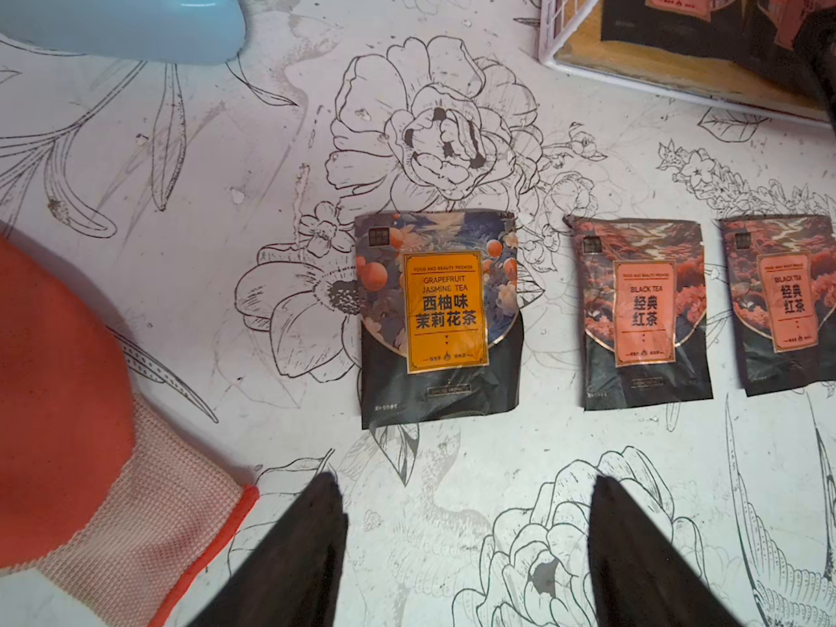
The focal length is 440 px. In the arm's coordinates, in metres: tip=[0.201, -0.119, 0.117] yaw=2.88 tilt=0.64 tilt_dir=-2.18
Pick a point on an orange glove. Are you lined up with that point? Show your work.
Orange glove: at (28, 469)
Spot straight below the gripper: (414, 405)
Error right in the image: about -0.142 m
Error up in the image: about -0.015 m
Image right, in the arm's axes = (cos(yaw), sin(yaw)) = (cos(2.88), sin(2.88)) = (-0.966, 0.259)
Image up, in the arm's axes = (-sin(yaw), cos(yaw)) = (-0.259, -0.966)
Move = error right * image right + error up * image up = -0.142 * (-0.966, 0.259) + (-0.015) * (-0.259, -0.966) = (0.141, -0.022) m
Target = tip + move = (0.201, -0.119) + (0.141, -0.022) = (0.342, -0.141) m
Distance to move = sqrt(0.141^2 + (-0.022)^2) = 0.143 m
Lined up (within 0.02 m)? 0.143 >= 0.02, so no
